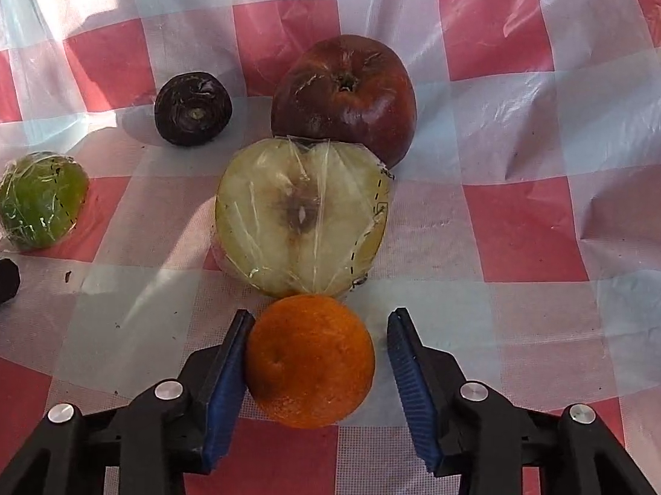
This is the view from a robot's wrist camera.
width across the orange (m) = 0.035
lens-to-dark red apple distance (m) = 0.137
